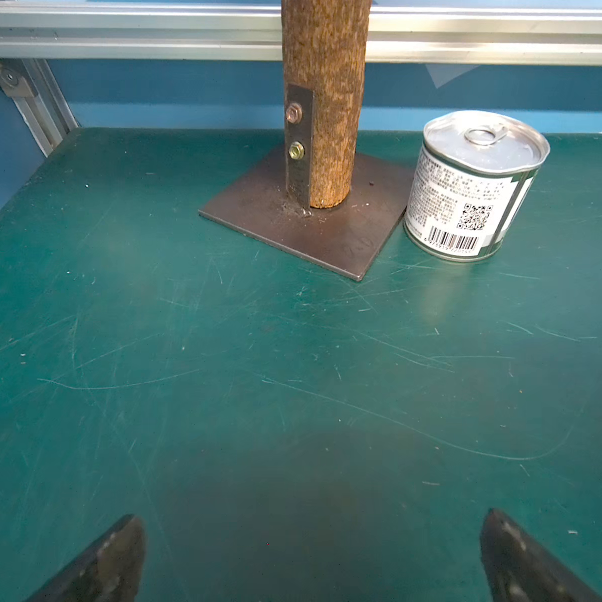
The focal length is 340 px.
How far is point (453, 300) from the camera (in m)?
0.213
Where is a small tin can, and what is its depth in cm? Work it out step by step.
Pixel: (483, 155)
Edges: (419, 157), (517, 209)
Apparent size = sqrt((517 - 419)**2 + (209 - 157)**2) = 111 px
True size ~ 6.7 cm
Distance = focal length * true size / apparent size = 340 * 6.7 / 111 = 20.5 cm
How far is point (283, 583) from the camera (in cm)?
13.2
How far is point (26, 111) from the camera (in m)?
0.341
